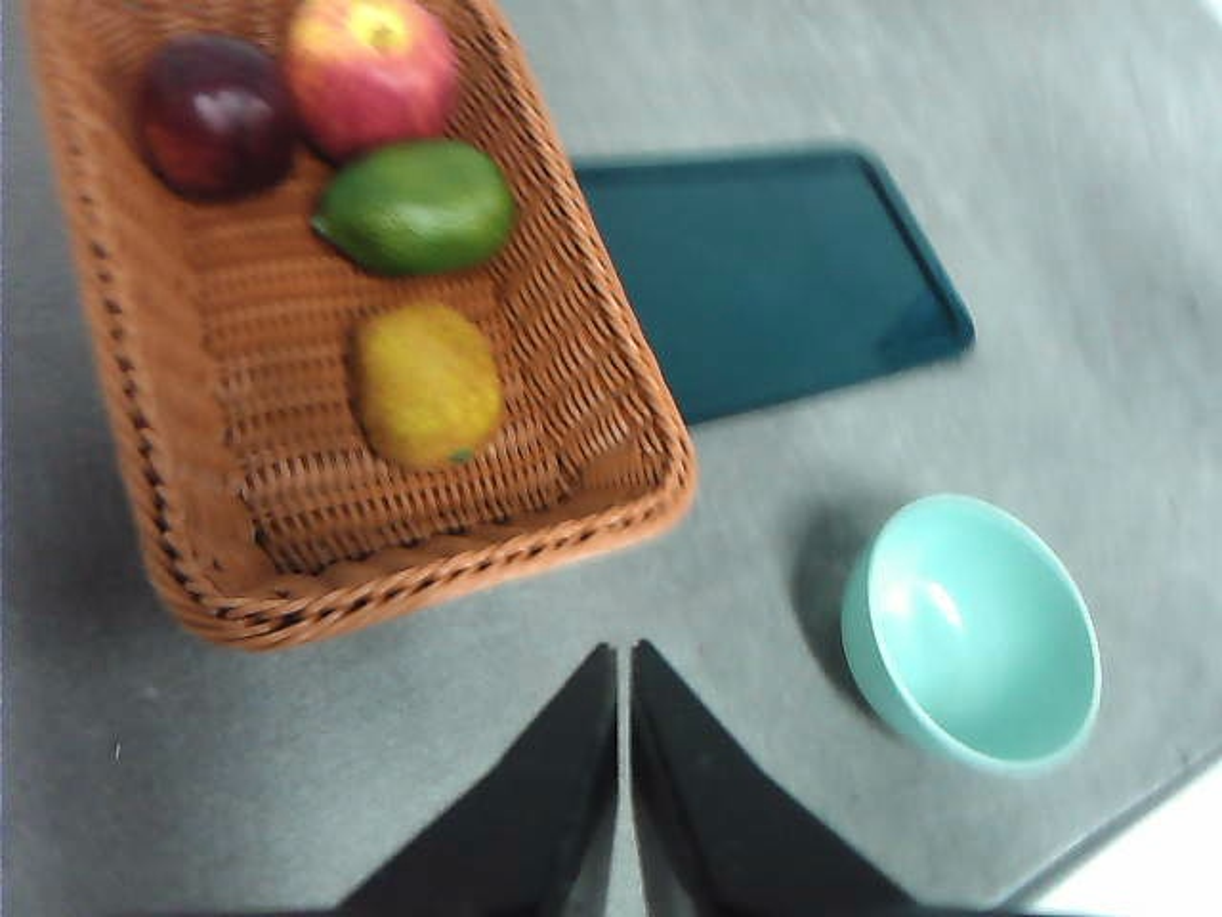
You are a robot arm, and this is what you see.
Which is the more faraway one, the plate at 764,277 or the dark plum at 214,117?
the plate
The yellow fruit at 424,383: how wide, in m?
0.055 m
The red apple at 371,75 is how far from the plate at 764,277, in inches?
9.1 in
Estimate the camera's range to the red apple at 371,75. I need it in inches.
14.2 in
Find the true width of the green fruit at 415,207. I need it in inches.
2.2 in
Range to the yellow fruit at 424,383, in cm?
32.9 cm
